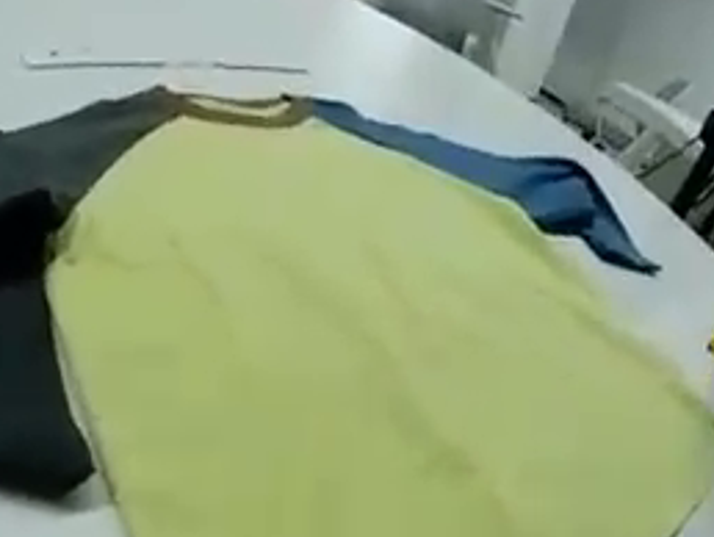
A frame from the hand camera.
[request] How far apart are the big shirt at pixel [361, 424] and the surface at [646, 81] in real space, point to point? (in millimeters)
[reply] 5268 millimeters
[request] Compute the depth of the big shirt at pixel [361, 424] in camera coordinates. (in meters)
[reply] 0.231 meters
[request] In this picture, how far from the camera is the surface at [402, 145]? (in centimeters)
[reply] 49.8 centimeters
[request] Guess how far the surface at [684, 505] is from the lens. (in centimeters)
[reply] 27.1 centimeters
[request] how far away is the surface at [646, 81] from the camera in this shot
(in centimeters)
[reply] 447.9 centimeters
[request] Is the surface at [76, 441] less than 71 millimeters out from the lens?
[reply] no
